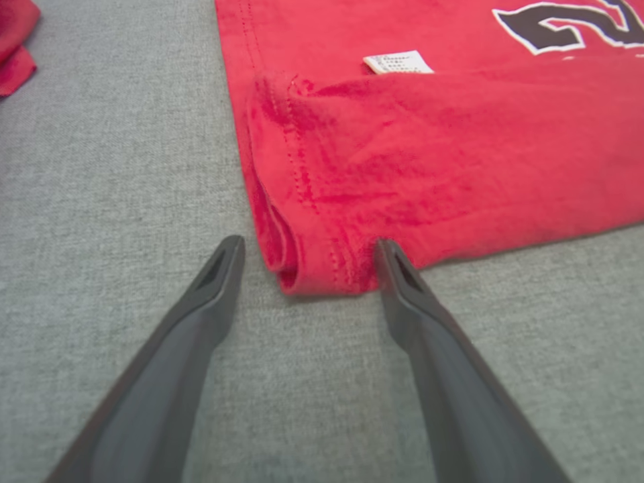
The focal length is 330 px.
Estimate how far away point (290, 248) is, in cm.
9.8
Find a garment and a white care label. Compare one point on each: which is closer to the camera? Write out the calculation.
Garment: at (549, 143), depth: about 11.5 cm
White care label: at (405, 61), depth: about 14.5 cm
Comparison: 11.5 < 14.5
Closer: garment
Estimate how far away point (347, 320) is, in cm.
9.5
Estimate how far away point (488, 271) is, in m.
0.10
